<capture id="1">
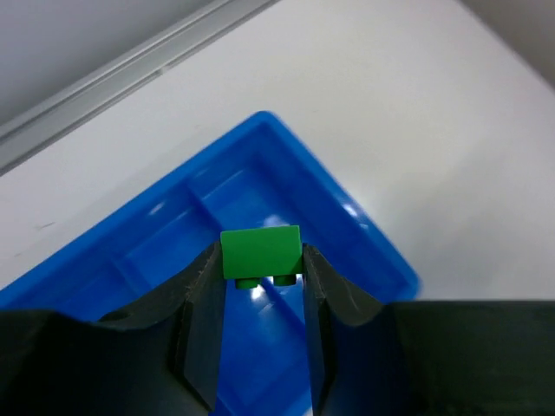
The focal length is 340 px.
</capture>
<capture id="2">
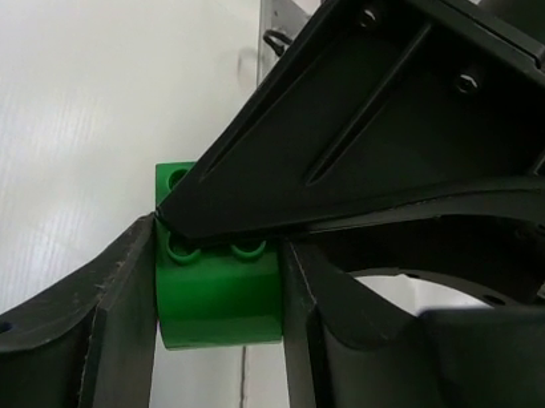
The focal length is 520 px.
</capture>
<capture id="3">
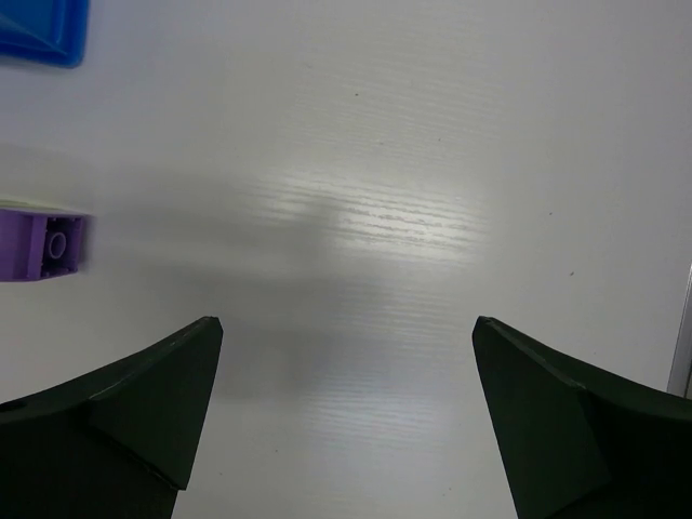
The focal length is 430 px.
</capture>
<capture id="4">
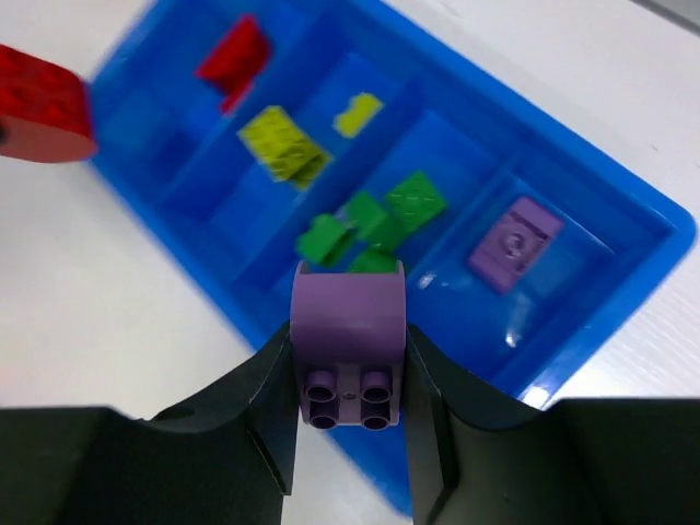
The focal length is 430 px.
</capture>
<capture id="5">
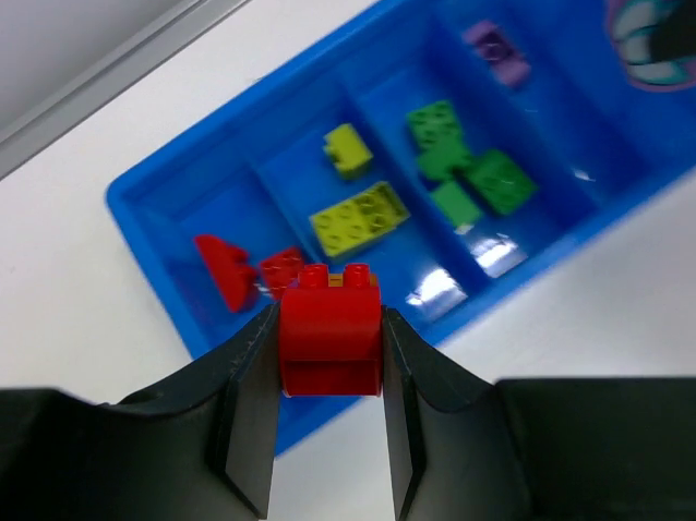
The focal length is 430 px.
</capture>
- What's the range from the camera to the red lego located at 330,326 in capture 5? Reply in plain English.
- That's 13.0 cm.
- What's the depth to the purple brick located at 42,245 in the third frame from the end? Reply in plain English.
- 19.3 cm, roughly.
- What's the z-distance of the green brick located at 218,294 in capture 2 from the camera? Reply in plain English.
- Depth: 13.1 cm.
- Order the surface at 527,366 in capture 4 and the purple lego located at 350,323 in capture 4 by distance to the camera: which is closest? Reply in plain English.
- Pretty sure it's the purple lego located at 350,323 in capture 4.
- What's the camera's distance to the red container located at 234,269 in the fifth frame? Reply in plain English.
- The camera is 30.6 cm from the red container located at 234,269 in the fifth frame.
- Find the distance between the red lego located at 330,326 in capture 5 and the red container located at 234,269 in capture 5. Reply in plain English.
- Looks like 19.2 cm.
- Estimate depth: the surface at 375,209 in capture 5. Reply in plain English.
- Close to 29.6 cm.
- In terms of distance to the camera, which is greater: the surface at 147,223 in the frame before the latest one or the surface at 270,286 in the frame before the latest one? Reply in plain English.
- the surface at 270,286 in the frame before the latest one
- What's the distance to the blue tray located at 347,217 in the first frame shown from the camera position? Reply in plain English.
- Approximately 28.1 cm.
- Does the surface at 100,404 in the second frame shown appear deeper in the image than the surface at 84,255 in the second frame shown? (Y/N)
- N
